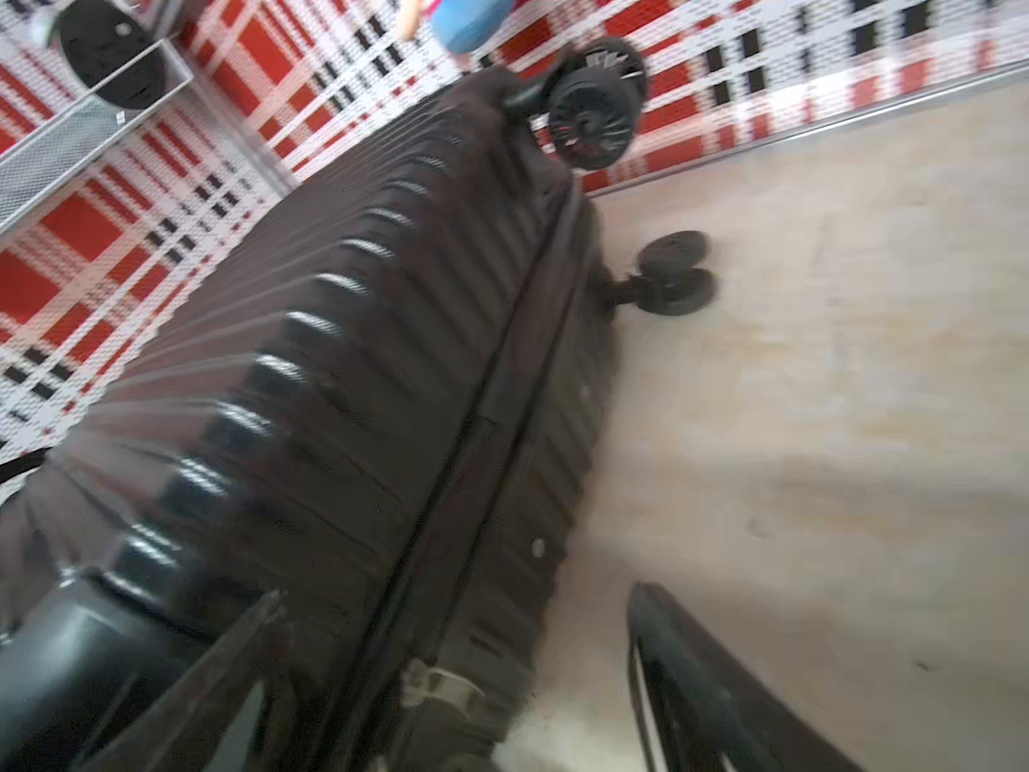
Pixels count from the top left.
Say which is more distant from the camera: the suitcase at (229, 572) or the wheel at (593, 103).
A) the suitcase
B) the wheel
B
The wheel at (593, 103) width?
A) 30 mm
B) 50 mm
B
